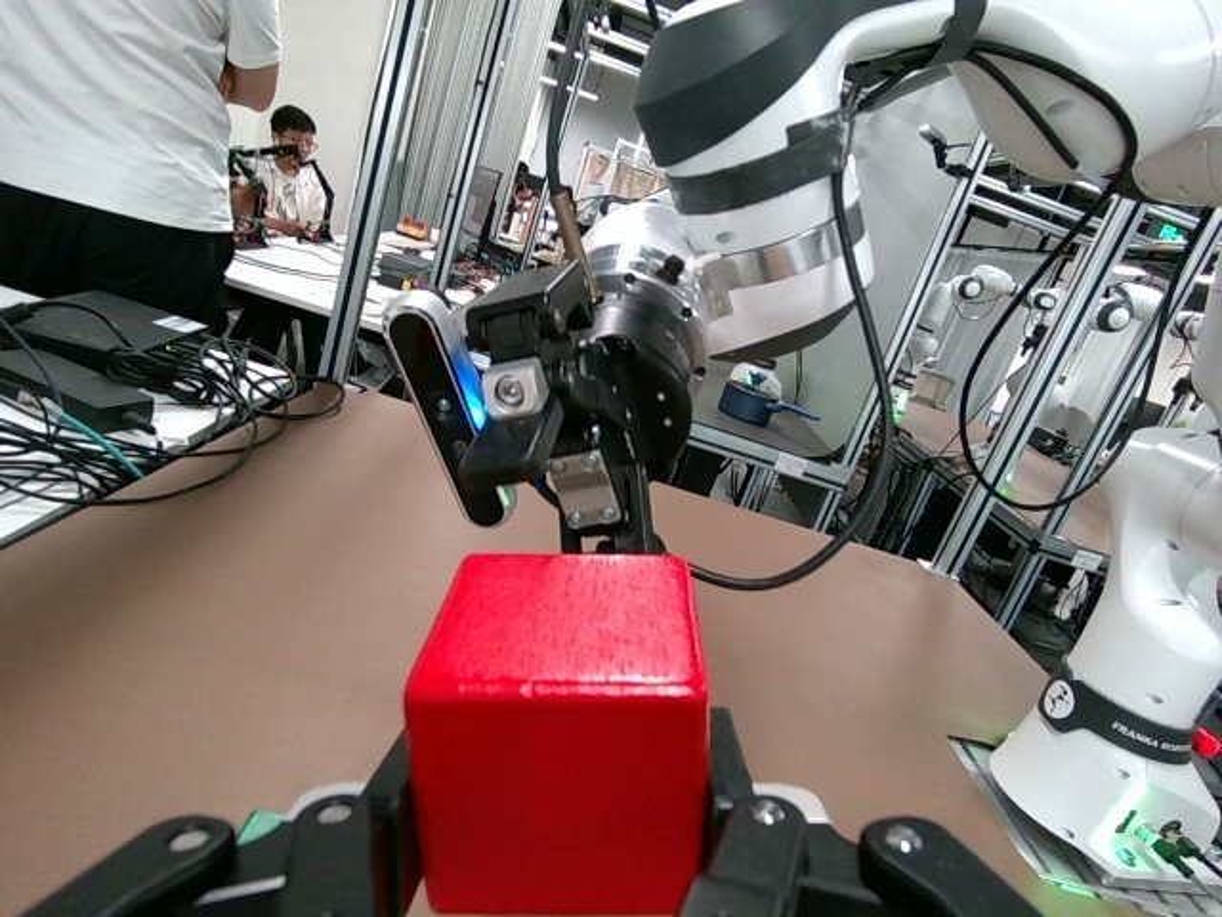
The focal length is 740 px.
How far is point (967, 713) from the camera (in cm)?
90.9
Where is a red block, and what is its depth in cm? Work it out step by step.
Position in the image: (558, 692)
Opposite edges: (409, 734), (707, 734)
Apparent size = 707 - 409 = 298 px
Physical size ≈ 4.6 cm
Distance from the camera = focal length · physical size / apparent size = 740 · 4.6 / 298 = 11.4 cm
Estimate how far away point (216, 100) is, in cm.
131.7
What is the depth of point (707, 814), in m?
0.126
